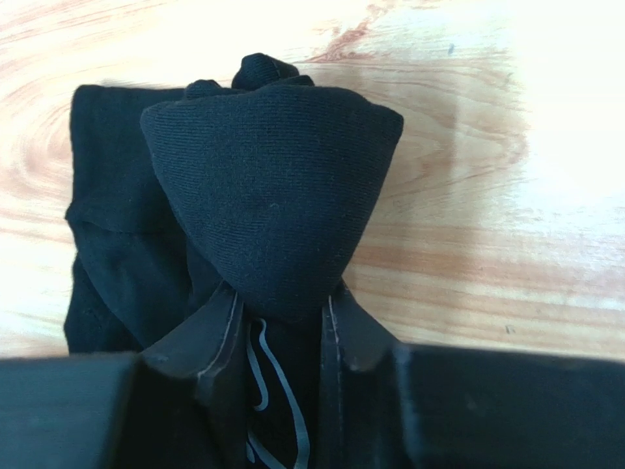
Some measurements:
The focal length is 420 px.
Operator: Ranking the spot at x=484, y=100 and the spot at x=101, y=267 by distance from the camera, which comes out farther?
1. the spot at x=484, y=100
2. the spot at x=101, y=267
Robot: 2
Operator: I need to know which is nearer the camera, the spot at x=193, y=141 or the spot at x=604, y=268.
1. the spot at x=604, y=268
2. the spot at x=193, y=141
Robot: 2
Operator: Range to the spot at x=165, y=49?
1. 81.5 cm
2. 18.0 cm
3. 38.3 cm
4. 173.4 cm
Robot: 2
